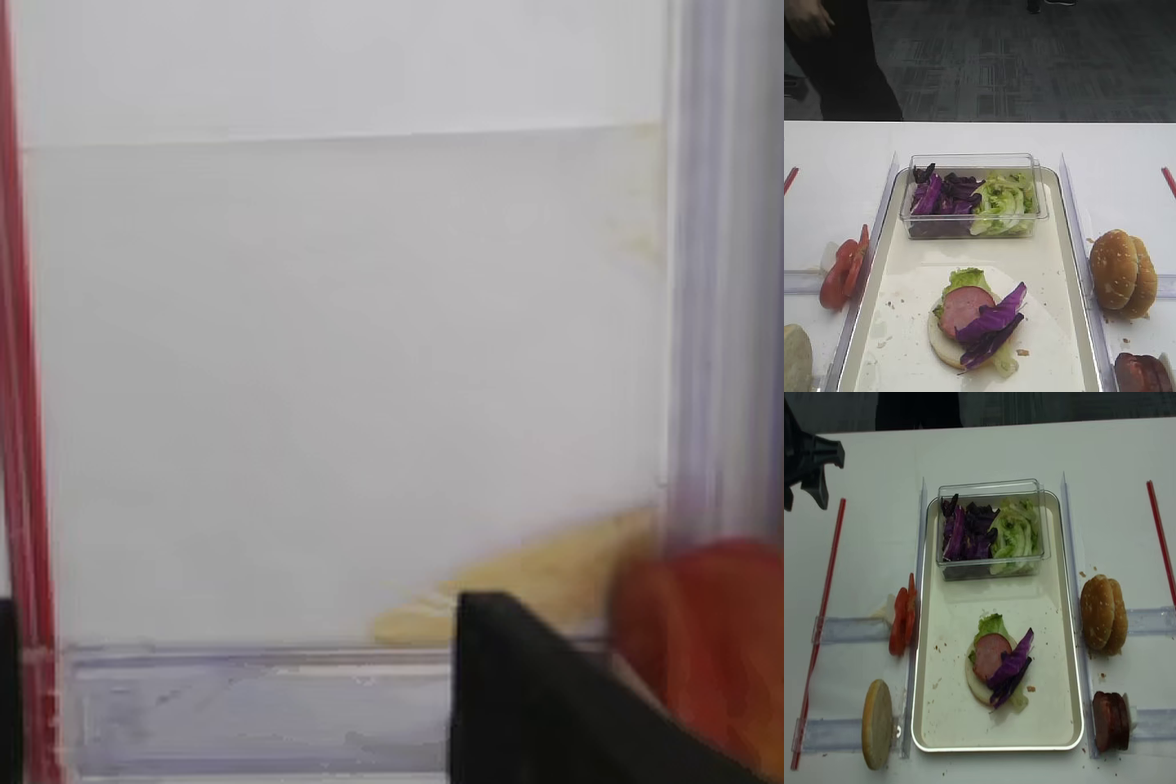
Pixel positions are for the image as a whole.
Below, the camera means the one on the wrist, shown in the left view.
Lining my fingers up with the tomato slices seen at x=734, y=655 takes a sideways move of 110 mm right.
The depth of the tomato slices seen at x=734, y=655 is 245 mm.
